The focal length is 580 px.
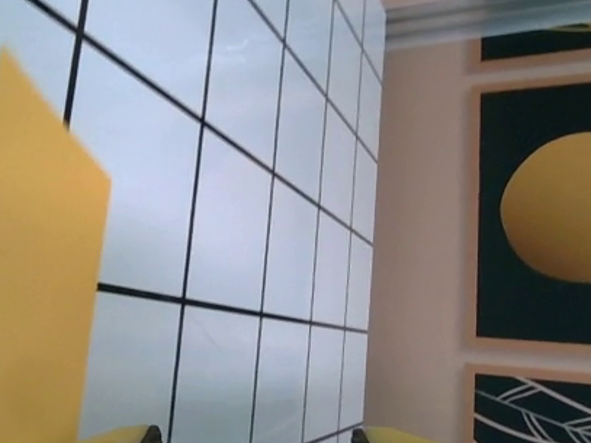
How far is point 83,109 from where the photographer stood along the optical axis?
9.10 inches

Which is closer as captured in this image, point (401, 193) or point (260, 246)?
point (260, 246)

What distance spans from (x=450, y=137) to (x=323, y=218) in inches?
11.87

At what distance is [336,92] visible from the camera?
55.2 cm

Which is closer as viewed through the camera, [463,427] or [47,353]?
[47,353]

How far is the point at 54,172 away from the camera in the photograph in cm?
21.5

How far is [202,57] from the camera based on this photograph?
1.054 feet

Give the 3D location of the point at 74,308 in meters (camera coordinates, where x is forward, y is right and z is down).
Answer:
(0.224, -0.089, 0.035)

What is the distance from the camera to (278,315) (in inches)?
16.46

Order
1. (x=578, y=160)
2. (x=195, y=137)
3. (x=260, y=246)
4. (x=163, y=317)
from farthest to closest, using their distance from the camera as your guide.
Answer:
(x=578, y=160)
(x=260, y=246)
(x=195, y=137)
(x=163, y=317)

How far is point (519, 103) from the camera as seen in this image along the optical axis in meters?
0.73

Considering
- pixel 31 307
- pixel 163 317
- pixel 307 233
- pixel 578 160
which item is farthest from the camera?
pixel 578 160

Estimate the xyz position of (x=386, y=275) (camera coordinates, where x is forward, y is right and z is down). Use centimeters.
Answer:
(71.6, 11.1, 6.6)

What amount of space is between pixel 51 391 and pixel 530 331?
57.6 centimetres

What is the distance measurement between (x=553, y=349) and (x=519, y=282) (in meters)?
0.08

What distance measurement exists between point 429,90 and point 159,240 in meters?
0.57

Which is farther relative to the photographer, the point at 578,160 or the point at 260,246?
the point at 578,160

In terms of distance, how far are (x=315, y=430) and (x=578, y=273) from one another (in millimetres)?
361

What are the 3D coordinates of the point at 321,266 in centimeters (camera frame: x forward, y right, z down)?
(51.0, 2.2, 4.0)

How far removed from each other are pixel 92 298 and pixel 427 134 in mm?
592

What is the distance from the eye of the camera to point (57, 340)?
21.5 cm

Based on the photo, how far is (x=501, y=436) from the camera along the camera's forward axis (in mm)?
643

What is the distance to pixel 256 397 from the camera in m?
0.38
